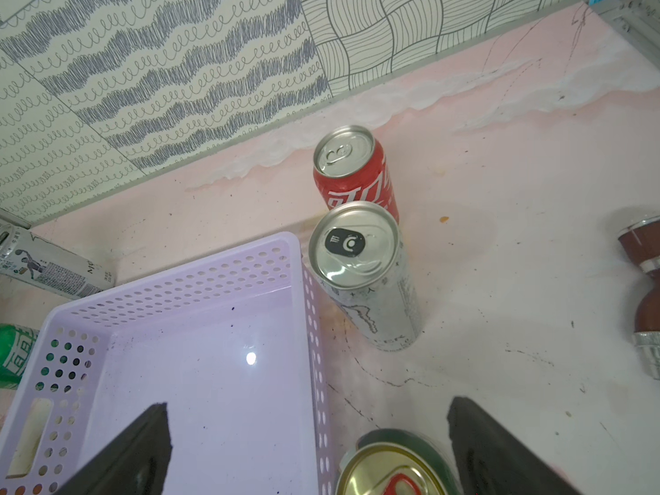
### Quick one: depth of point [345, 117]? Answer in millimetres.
It's about 452 millimetres away.

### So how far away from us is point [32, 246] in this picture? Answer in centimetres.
Roughly 35.1 centimetres from the viewpoint.

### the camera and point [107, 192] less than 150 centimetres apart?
yes

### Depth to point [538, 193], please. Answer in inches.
Somewhere near 12.1 inches.

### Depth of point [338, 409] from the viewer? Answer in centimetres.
Looks like 27.3 centimetres.

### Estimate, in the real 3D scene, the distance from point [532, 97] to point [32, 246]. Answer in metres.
Somewhere around 0.627 metres.

